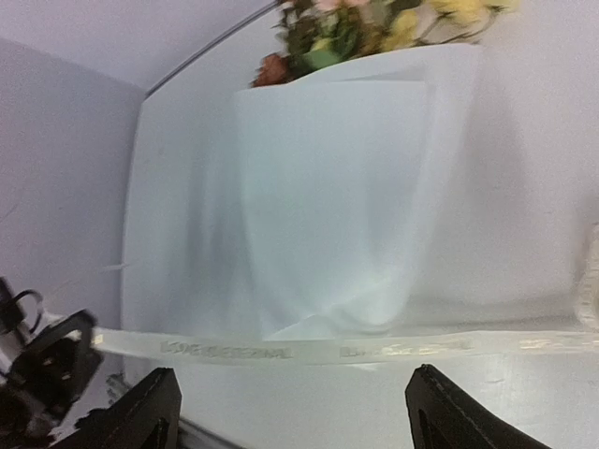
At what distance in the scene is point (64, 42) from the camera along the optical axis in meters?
0.518

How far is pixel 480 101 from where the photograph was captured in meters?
0.262

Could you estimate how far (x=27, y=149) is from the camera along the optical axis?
0.523m

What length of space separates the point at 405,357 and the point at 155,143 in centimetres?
63.7

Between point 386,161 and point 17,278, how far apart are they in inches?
27.72

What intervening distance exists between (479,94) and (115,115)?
2.581ft

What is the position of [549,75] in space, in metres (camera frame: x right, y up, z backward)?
(0.246, 0.143, -0.217)

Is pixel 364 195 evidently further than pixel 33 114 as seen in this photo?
No

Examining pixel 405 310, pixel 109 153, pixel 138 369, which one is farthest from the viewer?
pixel 109 153

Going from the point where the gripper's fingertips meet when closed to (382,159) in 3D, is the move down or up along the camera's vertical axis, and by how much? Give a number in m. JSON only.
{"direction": "up", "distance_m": 0.106}

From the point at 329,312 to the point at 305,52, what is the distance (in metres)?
0.299

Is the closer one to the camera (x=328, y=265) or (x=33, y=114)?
(x=328, y=265)

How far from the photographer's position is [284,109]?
0.334m

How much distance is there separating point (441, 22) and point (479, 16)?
4.4 centimetres

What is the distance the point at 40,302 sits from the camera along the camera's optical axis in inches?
20.66

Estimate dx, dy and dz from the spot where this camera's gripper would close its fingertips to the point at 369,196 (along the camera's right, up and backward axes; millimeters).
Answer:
(63, 75, -174)

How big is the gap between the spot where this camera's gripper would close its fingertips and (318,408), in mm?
281

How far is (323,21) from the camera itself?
0.322 metres

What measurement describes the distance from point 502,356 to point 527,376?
0.031m

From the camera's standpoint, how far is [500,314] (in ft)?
0.760

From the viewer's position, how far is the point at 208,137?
52.3 centimetres

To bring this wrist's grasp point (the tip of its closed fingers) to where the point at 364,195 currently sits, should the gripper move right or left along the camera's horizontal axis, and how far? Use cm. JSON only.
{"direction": "right", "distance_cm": 5.9}

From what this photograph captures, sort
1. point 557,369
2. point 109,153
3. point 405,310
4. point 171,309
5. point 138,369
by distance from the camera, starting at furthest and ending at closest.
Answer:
point 109,153 > point 138,369 > point 171,309 > point 405,310 > point 557,369

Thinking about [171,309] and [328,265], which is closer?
[328,265]

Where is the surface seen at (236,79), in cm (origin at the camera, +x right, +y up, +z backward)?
(-9.5, 24.7, -50.2)

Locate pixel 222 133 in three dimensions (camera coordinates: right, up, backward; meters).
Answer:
(-0.114, 0.148, -0.499)

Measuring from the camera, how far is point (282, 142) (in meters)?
0.346
